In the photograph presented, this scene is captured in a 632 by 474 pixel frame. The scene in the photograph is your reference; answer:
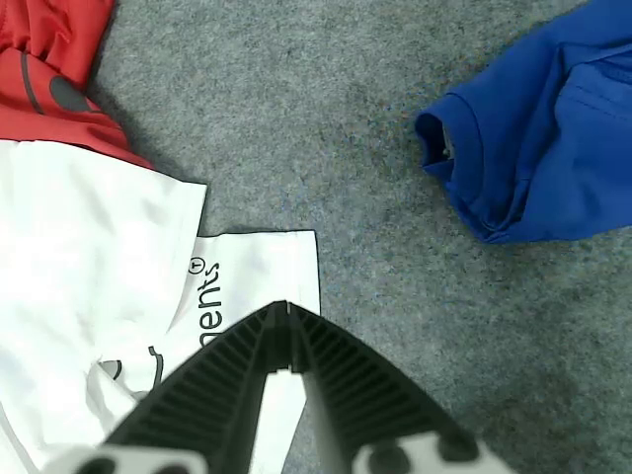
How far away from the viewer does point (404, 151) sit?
271mm

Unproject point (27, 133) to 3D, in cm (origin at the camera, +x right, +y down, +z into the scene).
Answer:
(-17.1, -6.2, 26.5)

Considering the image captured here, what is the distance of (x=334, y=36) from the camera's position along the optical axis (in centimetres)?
28.4

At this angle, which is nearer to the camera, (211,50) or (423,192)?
(423,192)

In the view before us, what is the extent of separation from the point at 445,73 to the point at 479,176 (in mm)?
70

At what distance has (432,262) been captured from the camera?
0.264 metres

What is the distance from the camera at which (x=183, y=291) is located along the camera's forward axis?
0.887 feet

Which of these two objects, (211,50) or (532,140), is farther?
(211,50)

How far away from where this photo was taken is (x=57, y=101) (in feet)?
0.944

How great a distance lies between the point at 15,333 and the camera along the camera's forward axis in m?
0.256

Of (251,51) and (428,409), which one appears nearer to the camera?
(428,409)

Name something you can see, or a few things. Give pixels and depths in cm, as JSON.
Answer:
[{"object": "white shirt", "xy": [88, 276], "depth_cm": 25.8}, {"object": "red shirt", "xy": [48, 69], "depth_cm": 29.5}]

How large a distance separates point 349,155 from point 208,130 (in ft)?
0.314

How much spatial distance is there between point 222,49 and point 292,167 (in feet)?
0.310

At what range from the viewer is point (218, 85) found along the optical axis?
29.8 cm

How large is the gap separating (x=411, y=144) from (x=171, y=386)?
217mm

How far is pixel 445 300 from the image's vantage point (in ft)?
0.858

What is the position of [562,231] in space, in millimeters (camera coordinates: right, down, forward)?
(131, -3, 237)
